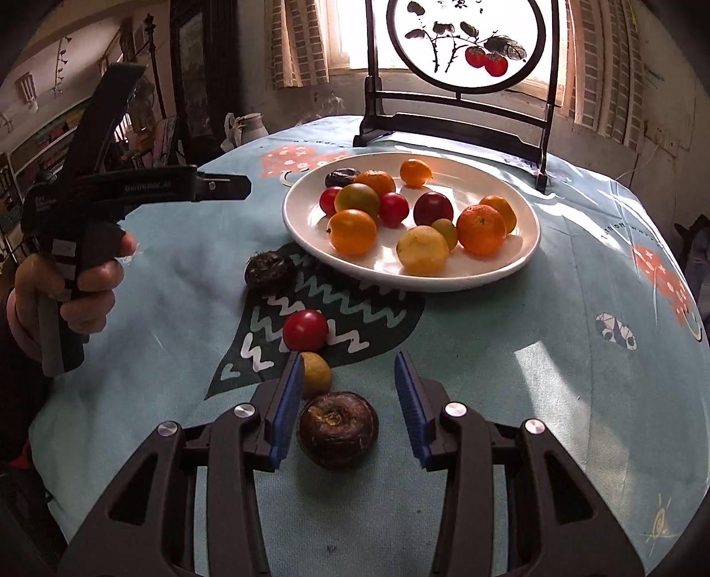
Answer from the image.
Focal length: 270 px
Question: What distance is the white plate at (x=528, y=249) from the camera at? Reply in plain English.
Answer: The white plate at (x=528, y=249) appears at a camera distance of 7.5 inches.

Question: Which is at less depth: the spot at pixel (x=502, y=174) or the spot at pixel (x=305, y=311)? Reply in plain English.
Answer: Comparing how far the spot at pixel (x=502, y=174) and the spot at pixel (x=305, y=311) are from the camera, the nearer is the spot at pixel (x=305, y=311).

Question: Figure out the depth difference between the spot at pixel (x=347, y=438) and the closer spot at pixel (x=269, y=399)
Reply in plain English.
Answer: Measured from the camera, the spot at pixel (x=347, y=438) sits behind the spot at pixel (x=269, y=399) by 1.1 inches.

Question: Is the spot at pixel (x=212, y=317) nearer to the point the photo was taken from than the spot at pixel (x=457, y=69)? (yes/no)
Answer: yes

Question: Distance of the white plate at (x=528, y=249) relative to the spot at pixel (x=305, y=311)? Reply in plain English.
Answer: The actual distance between the spot at pixel (x=305, y=311) and the white plate at (x=528, y=249) is close to 7.2 inches.

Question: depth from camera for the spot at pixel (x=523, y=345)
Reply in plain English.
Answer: The camera sees the spot at pixel (x=523, y=345) at a depth of 6.2 inches.

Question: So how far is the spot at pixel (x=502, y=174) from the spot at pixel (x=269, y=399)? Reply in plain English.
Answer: The spot at pixel (x=502, y=174) and the spot at pixel (x=269, y=399) are 17.7 inches apart.

